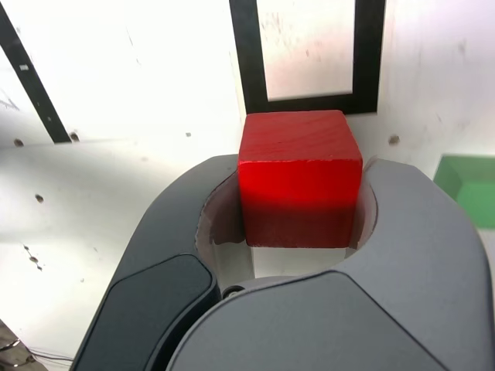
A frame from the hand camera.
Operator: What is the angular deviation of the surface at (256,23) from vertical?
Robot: Approx. 90°.
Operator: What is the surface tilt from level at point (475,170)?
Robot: Approx. 90°.
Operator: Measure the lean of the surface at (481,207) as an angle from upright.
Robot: Approx. 89°.
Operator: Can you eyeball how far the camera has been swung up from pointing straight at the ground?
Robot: Approx. 34°.
